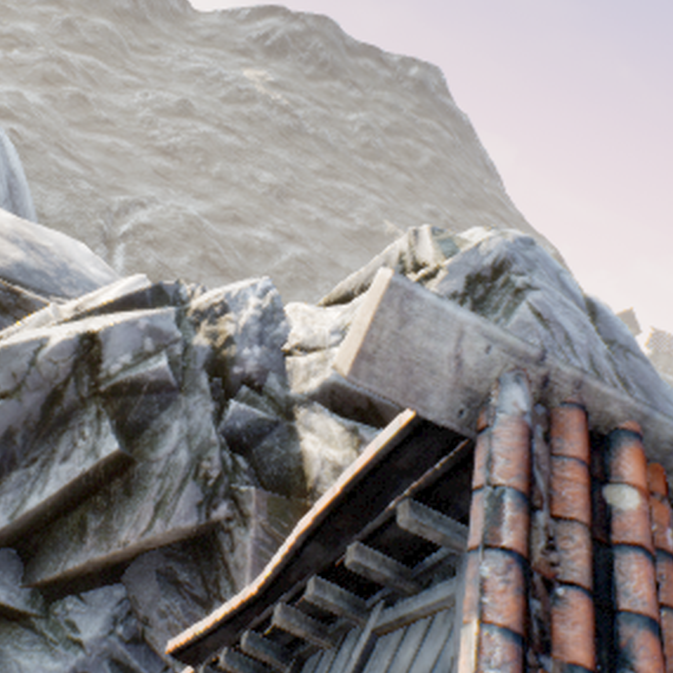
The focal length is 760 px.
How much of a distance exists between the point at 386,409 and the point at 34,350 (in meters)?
4.70

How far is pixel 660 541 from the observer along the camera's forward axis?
8.50 ft

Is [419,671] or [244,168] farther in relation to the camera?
[244,168]

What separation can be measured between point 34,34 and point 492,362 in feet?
236

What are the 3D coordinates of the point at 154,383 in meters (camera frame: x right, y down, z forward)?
(-2.45, 0.62, 10.18)

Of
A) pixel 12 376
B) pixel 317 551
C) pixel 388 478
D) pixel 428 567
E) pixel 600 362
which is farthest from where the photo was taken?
pixel 600 362

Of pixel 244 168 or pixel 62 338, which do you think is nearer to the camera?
pixel 62 338

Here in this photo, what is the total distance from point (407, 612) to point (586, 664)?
51.8 inches

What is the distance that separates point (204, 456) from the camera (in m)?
9.72

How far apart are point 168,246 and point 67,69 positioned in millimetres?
27919

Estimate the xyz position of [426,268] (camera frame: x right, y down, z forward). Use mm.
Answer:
(1168, -1012, 10969)

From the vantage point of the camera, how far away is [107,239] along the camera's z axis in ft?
132

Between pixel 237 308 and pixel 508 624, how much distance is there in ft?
31.3

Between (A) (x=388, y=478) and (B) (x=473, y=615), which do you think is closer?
(B) (x=473, y=615)

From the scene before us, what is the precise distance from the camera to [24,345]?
10.2 m

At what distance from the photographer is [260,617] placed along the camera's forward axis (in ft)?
13.9

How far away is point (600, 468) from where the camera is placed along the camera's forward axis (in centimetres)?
263

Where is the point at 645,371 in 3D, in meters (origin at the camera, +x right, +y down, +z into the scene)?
(4.30, 0.34, 12.50)

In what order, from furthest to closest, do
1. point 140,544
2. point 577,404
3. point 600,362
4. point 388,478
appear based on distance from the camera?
point 600,362
point 140,544
point 388,478
point 577,404

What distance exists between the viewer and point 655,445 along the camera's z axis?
8.99 ft

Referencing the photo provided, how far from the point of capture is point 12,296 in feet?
43.6

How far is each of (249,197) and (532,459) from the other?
60.0 meters

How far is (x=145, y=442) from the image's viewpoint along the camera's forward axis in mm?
9875
